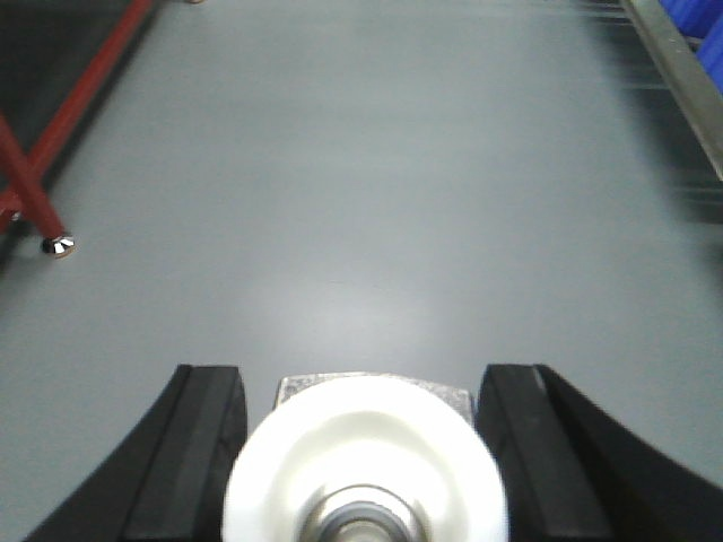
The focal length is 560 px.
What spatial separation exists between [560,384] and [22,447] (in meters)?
1.326

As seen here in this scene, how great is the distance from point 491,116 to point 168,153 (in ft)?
3.500

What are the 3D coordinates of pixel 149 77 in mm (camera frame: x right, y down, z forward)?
(-758, -630, 2021)

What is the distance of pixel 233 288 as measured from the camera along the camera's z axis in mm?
1419

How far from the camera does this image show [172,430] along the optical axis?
10.2 cm

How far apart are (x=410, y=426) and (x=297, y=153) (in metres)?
1.691

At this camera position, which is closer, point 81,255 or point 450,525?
point 450,525

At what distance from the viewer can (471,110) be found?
1925mm

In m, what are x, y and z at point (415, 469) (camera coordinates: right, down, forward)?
(0.011, 0.042, 0.109)

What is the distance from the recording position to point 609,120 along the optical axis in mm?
1930

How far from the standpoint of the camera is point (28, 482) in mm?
1105

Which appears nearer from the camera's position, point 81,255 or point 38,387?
point 38,387

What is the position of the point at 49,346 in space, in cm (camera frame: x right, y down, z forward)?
(-72.2, 21.7, 130.5)

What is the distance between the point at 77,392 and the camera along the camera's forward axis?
1.235 meters

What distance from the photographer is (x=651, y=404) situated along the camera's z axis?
1254 mm

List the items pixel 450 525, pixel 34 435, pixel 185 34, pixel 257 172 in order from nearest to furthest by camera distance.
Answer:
pixel 450 525, pixel 34 435, pixel 257 172, pixel 185 34

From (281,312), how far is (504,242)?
64.0 cm

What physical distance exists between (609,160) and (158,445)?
1904 mm

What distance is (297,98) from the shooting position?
6.362ft

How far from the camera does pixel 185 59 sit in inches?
83.02

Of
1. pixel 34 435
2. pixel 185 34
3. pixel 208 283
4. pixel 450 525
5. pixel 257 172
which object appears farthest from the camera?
pixel 185 34

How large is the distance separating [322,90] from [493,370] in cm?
195.7

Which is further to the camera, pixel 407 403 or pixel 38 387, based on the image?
pixel 38 387
